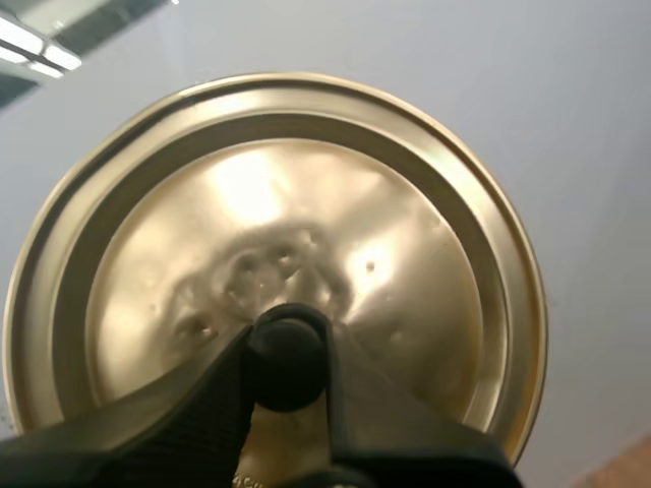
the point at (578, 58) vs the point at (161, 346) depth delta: 11 in
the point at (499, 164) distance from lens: 17 in
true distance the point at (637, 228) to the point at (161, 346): 22 in
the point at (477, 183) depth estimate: 5 in
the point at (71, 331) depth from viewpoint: 5 in
